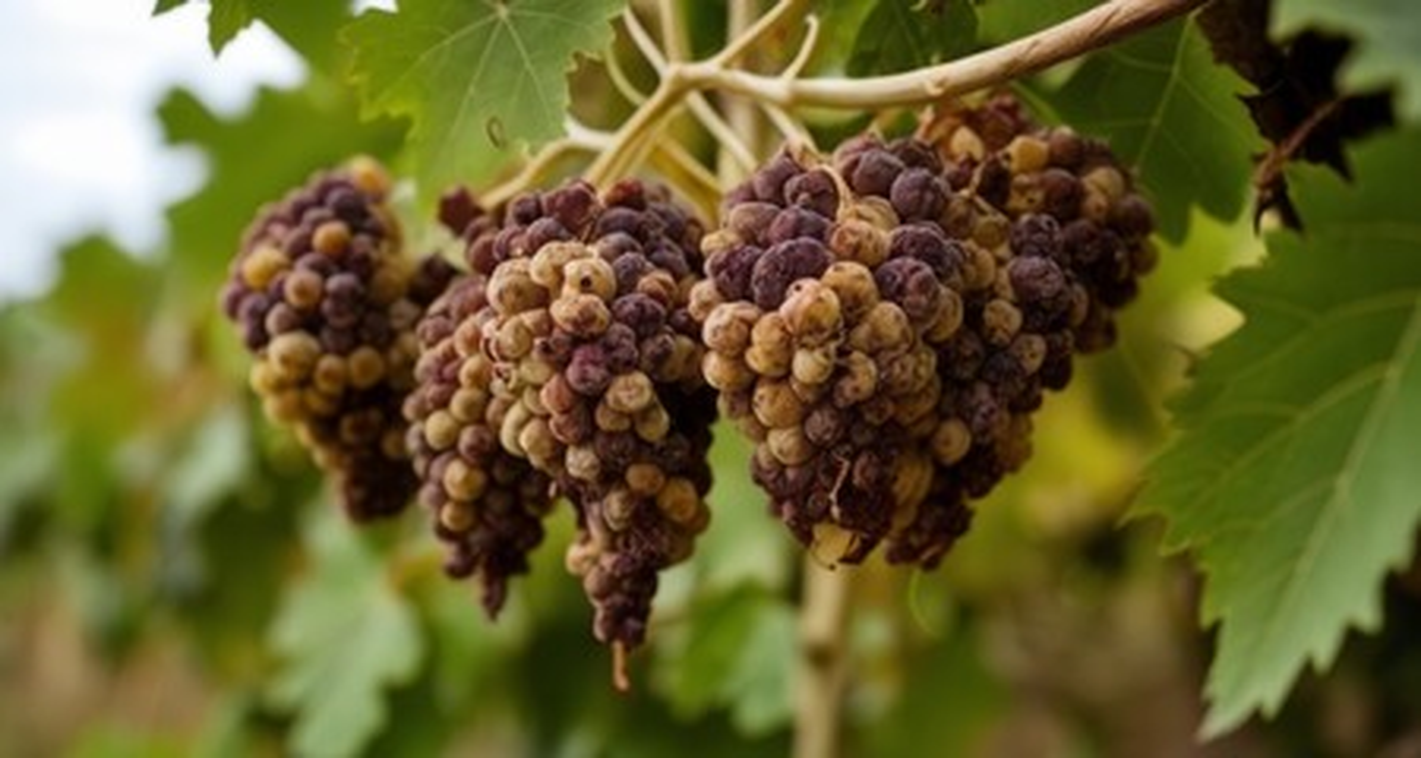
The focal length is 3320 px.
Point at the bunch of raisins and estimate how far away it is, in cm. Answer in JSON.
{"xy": [582, 383], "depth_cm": 92.9}
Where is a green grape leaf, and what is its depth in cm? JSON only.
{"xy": [1166, 121], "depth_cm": 110.9}
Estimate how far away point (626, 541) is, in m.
0.964
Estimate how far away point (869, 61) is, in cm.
108.1
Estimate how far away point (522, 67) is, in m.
1.034
